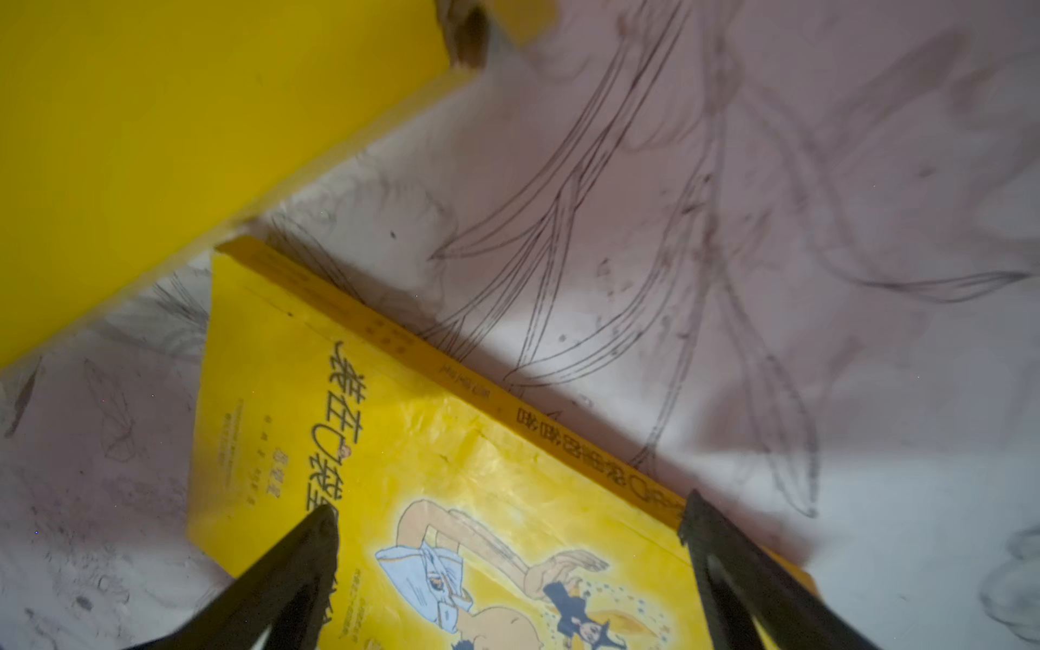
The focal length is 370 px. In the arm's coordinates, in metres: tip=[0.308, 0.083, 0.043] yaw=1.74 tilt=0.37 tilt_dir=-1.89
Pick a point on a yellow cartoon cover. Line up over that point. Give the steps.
Yellow cartoon cover: at (511, 543)
Where the gripper would land: (527, 472)
Gap right in the image: about -0.006 m
Gap up in the image: about -0.026 m
Image right, in the arm's axes = (cos(yaw), sin(yaw)) = (cos(1.74), sin(1.74)) = (-0.168, 0.986)
Image up, in the arm's axes = (-sin(yaw), cos(yaw)) = (-0.986, -0.168)
Move = gap right * image right + gap up * image up = -0.006 * (-0.168, 0.986) + (-0.026) * (-0.986, -0.168) = (0.027, -0.002) m
Goal = tip + move = (0.308, 0.083) + (0.027, -0.002) = (0.335, 0.081) m
Distance to move = sqrt(0.027^2 + (-0.002)^2) = 0.027 m
Lined up before moving (within 0.02 m)? 0.027 >= 0.02, so no
